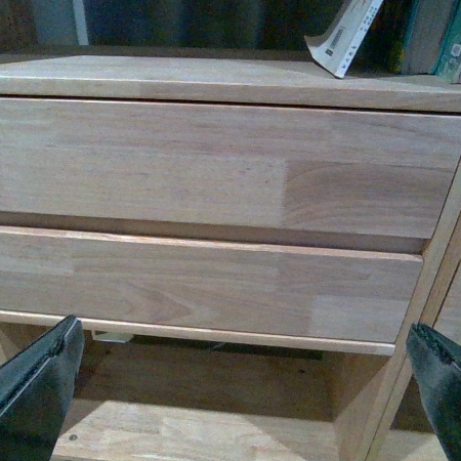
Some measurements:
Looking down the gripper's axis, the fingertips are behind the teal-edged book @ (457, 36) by 0.372 m.
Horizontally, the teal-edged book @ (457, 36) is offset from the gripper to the right.
